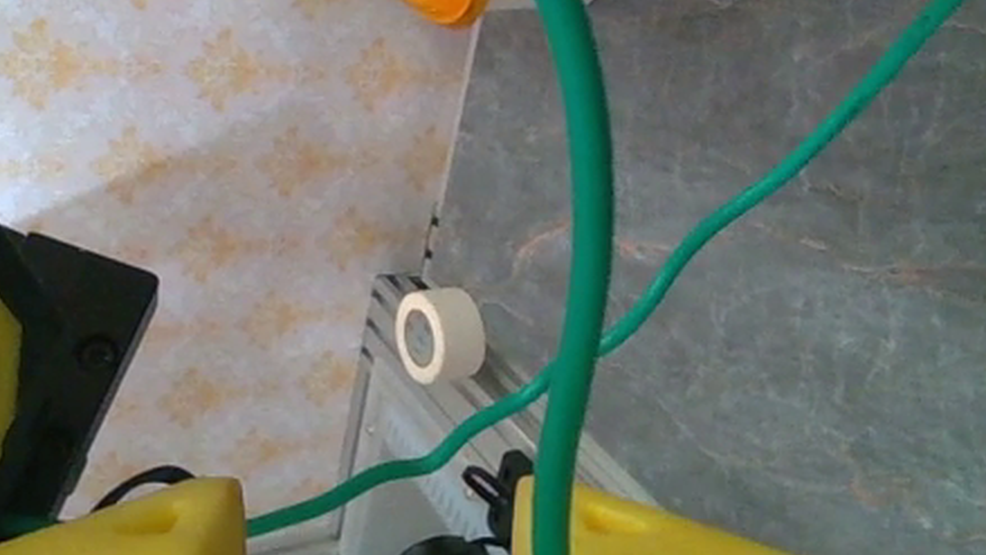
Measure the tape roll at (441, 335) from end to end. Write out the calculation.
Real size ≈ 6.3 cm
Opposite edges: (436, 291), (443, 381)
Size in the image = √((443 − 436)² + (381 − 291)²) = 90 px
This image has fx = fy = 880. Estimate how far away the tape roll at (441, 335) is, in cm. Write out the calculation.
Distance = focal length × real size ÷ size in the image = 880 × 6.3 ÷ 90 = 61.6 cm
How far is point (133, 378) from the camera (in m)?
0.70
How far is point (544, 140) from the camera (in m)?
0.56
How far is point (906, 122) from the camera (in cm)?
35.6
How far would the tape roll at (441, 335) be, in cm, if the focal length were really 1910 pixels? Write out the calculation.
Distance = focal length × real size ÷ size in the image = 1910 × 6.3 ÷ 90 = 133.7 cm
